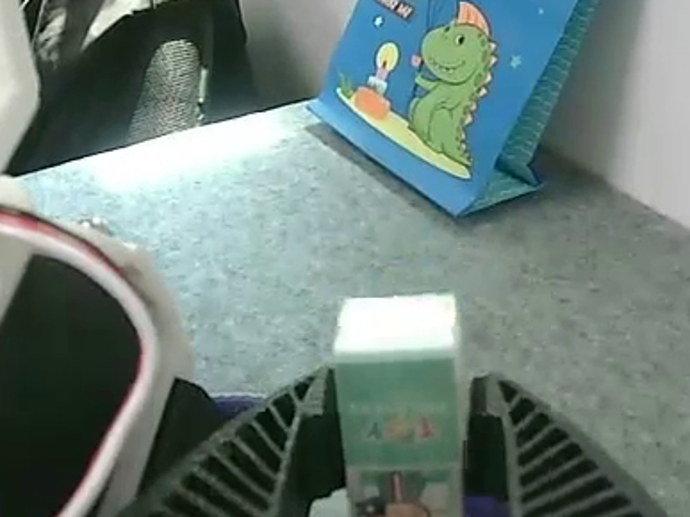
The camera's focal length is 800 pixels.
Operator: What distance is the small green-and-white box near <400, 500> from the camera at? Use metres. A rough figure will do. Leave out the unit.
Robot: 0.12
Operator: How far from the camera would you say point <207, 218> is? Use metres. A rough figure will do. Leave out the unit.
Robot: 0.54
Operator: What's the camera depth reading for point <687, 503>? Use metres. A rough figure will do. Leave out the unit.
Robot: 0.35
Operator: Is point <685, 164> more remote from the camera than point <560, 453>? True or false?
Robot: true
Operator: Is the camera more than 0.3 m away from point <403, 232>? True or false?
Robot: true
Operator: At what distance from the camera does point <673, 514> appear? Use metres. A rough figure will do. Leave out the unit.
Robot: 0.35
Operator: How far away from the viewer does point <541, 369> sit? Use metres. A rough figure will do. Leave out the unit.
Robot: 0.42
Operator: Straight-line distance, point <560, 453> to the small green-and-white box near <400, 500>? Use metres. A rough figure will do. Leave out the unit.
Robot: 0.03
